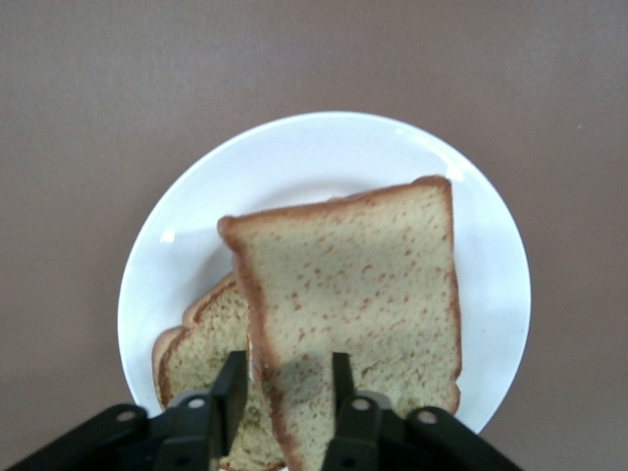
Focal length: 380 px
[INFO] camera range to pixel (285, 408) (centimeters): 17.8
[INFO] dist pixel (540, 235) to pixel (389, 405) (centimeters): 18.3
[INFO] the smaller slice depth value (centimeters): 19.2
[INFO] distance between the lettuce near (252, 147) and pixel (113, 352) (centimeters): No lettuce in view.
